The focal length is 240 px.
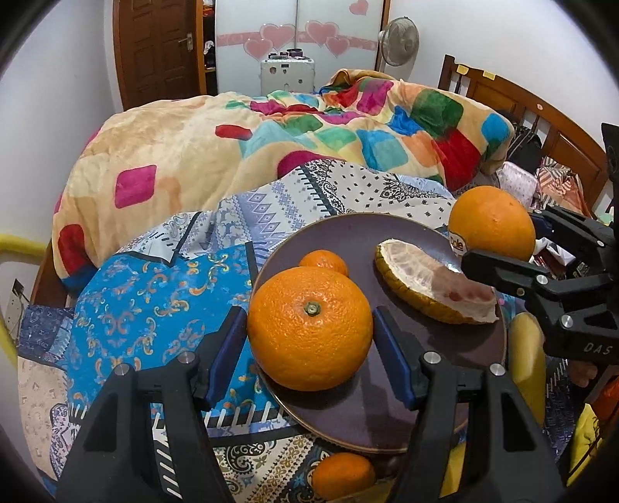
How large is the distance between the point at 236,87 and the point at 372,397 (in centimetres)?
198.4

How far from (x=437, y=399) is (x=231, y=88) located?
78.90 inches

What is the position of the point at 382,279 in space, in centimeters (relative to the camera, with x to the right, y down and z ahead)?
(5.8, 2.4, 18.5)

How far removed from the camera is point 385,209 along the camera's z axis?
0.298m

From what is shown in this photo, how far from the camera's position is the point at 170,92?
1.632 metres

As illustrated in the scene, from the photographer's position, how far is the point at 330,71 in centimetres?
156.5

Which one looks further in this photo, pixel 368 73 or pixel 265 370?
pixel 368 73

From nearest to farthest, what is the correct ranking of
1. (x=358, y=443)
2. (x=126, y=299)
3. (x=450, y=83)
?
(x=358, y=443) → (x=126, y=299) → (x=450, y=83)

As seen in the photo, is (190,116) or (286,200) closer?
(286,200)

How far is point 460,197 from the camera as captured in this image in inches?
4.83

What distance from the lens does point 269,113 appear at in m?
0.669

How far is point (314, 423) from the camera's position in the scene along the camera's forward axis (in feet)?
0.334

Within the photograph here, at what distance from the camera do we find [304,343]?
93 millimetres

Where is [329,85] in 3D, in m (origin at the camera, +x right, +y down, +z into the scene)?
(0.089, -0.751, 0.901)

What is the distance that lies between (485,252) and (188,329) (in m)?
0.199

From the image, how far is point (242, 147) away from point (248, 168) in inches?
4.11

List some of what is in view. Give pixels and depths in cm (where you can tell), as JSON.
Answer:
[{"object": "dark purple round plate", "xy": [361, 242], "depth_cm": 20.7}, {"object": "patterned blue-and-white bedspread", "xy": [155, 310], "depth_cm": 15.9}, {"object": "small round mandarin", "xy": [324, 262]}, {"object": "green stem nub", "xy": [312, 309], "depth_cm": 10.0}]

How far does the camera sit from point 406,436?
0.094 m
